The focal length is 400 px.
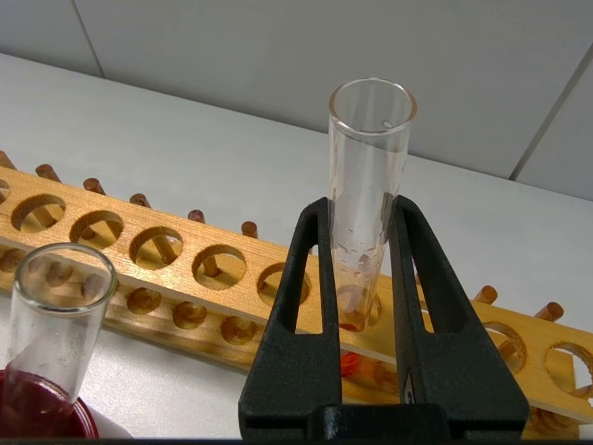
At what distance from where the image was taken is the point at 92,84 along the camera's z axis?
1.311 ft

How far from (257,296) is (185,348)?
0.090 meters

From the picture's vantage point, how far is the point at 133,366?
23.4 centimetres

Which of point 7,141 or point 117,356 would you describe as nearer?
point 117,356

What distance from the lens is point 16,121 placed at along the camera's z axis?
1.193 ft

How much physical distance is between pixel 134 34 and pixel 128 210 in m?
0.239

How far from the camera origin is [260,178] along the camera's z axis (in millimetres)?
327

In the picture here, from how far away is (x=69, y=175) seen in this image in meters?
0.326

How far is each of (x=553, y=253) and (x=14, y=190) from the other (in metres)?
0.338

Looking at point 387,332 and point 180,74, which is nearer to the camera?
point 387,332

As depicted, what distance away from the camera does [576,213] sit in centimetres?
31.1

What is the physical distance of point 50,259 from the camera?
0.297ft

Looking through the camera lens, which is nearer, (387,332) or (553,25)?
(387,332)

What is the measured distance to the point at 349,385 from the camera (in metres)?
0.214

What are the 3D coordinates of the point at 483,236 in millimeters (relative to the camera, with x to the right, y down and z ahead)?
(143, 11, 295)

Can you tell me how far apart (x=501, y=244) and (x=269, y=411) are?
0.266 m

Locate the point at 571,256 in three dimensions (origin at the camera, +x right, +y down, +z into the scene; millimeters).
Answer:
(206, 26, 285)
